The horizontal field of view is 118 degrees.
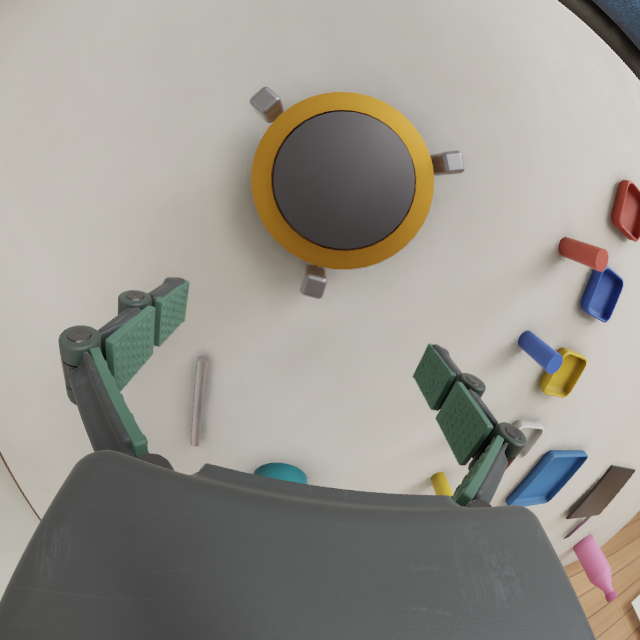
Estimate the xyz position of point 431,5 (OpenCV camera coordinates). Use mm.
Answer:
(88, -248, 143)

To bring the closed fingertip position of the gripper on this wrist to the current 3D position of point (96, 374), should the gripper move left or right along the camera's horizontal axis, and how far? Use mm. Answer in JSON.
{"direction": "left", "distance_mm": 58}

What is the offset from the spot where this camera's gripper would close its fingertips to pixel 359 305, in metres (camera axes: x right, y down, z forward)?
(0.037, -0.018, 0.073)

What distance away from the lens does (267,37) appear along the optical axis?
15.8 centimetres

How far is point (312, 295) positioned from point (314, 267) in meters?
0.02

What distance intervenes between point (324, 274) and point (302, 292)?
0.02m

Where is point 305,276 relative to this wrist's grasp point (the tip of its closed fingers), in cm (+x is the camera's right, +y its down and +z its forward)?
(-0.2, -3.2, 0.6)

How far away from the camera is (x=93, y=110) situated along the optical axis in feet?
0.55

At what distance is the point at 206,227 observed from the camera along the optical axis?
0.704ft

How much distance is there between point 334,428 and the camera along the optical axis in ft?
0.96

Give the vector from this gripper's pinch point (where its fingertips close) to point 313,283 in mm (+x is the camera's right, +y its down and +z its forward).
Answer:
(3, -28, 7)

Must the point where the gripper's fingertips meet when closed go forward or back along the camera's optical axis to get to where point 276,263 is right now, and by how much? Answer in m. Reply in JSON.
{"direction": "forward", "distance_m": 0.058}

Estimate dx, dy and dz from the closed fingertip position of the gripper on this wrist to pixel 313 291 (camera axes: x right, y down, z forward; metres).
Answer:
(0.003, -0.023, 0.009)

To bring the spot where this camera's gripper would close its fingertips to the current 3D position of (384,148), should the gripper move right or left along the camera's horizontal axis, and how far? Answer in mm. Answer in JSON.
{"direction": "right", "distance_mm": 42}

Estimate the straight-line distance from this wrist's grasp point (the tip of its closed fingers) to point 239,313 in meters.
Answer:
0.09

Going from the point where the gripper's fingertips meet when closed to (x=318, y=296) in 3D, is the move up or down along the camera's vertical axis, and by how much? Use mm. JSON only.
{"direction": "up", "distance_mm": 20}

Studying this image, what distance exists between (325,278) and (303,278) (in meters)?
0.01

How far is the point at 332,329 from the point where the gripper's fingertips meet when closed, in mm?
82

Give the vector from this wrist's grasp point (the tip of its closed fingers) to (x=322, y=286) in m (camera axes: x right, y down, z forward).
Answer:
(0.008, -0.026, 0.008)

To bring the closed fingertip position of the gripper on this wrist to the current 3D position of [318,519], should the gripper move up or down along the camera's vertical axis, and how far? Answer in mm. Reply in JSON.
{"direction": "down", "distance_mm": 23}
